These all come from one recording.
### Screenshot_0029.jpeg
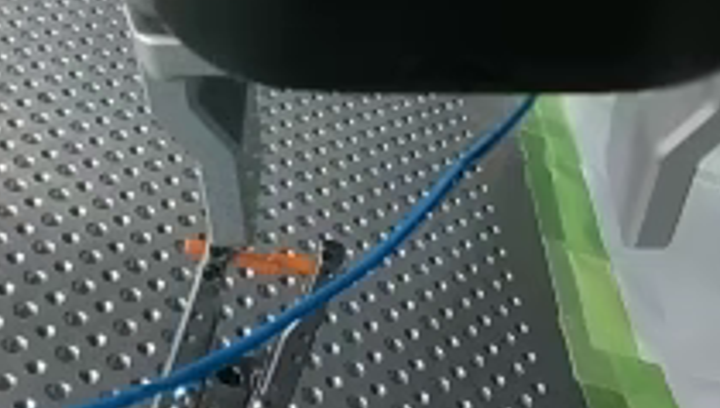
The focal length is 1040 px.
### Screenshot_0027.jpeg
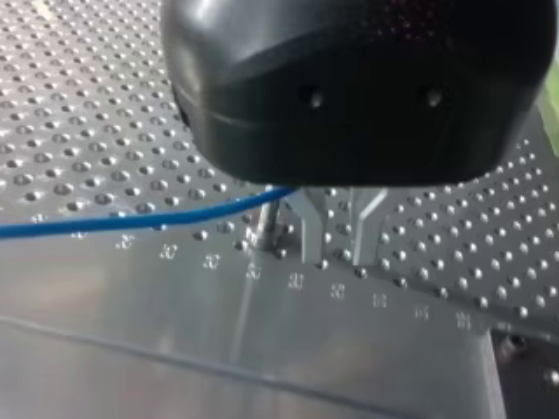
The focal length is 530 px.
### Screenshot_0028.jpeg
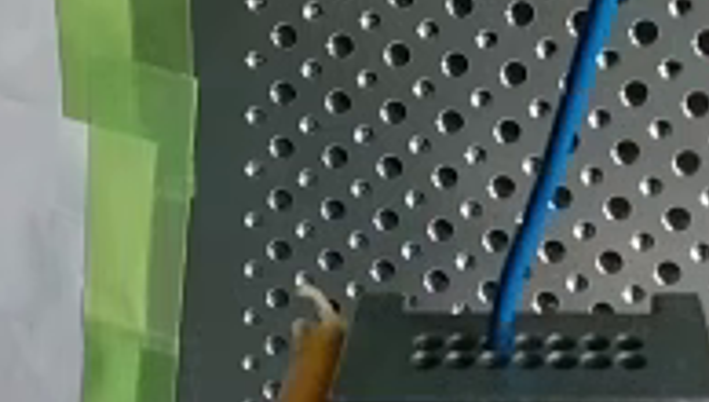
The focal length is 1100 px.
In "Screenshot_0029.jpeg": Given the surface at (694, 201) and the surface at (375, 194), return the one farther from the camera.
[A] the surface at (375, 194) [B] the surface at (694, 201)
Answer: B
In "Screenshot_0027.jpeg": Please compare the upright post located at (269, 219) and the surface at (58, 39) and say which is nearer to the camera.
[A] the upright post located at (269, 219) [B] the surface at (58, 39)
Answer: A
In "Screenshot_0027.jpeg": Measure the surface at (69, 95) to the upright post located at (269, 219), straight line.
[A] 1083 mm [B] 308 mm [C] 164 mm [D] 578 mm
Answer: C
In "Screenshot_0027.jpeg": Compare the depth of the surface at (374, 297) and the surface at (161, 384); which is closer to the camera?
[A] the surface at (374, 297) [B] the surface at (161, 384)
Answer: B
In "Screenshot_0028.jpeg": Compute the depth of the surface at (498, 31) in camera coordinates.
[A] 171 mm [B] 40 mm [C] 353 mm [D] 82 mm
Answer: C
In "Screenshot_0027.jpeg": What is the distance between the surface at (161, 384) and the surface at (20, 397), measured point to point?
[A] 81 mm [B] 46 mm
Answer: B
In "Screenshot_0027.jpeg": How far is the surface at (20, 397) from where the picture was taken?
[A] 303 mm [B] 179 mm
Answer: B
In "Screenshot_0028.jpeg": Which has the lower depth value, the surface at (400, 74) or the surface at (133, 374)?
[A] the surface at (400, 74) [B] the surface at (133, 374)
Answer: A
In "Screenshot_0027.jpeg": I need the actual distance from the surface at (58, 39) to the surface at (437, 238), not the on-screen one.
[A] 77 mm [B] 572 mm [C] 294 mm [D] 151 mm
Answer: C
